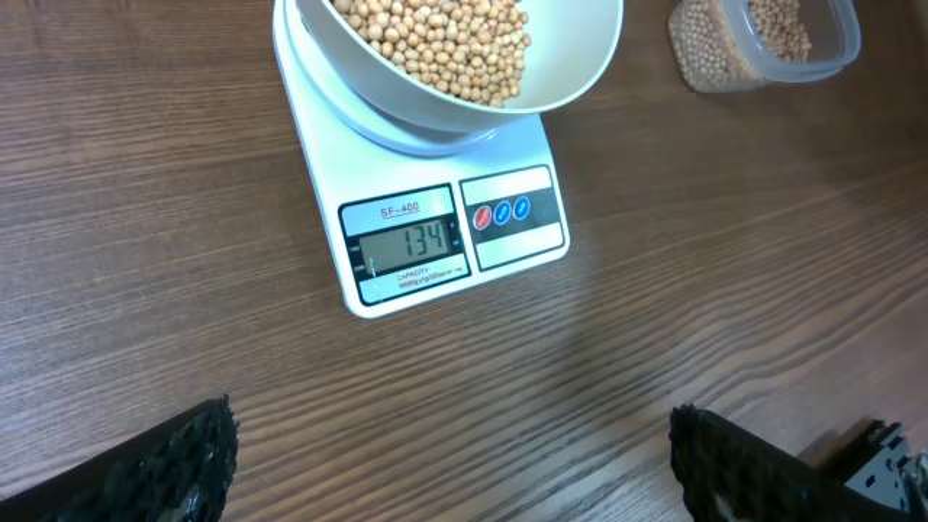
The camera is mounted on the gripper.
Compute the lateral displacement of the grey display from the center of the fingertips. (in mm) Left by 31 mm
The white bowl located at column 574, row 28 left of the gripper? Answer yes or no. No
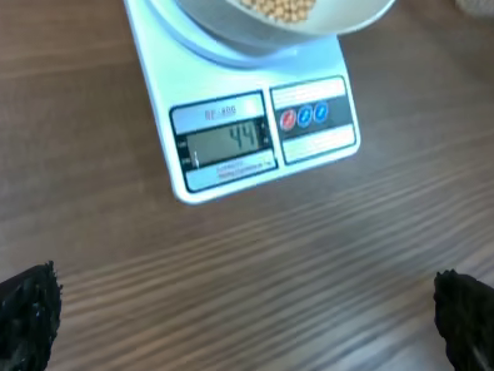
Compute the lateral displacement of the display from the center of the fingertips. (in mm) Left by 21 mm
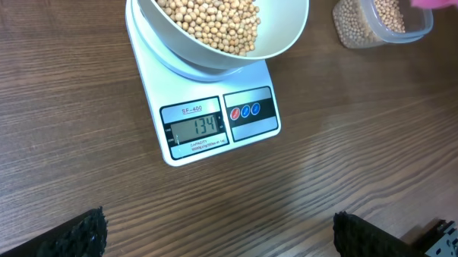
Compute the lateral displacement of the white bowl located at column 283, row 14 from the center of the fingertips. (in mm) Right by 60 mm
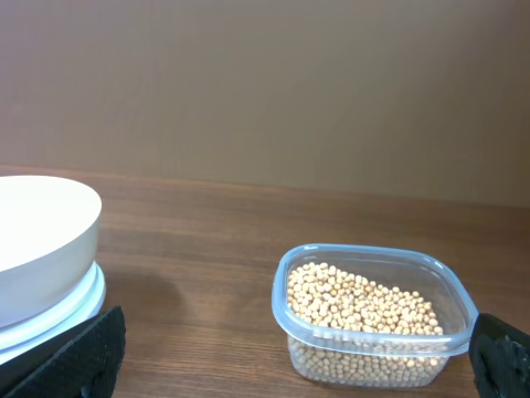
Compute the lateral displacement of the bowl located at column 23, row 217 from the center of the fingertips. (in mm) Left by 273 mm
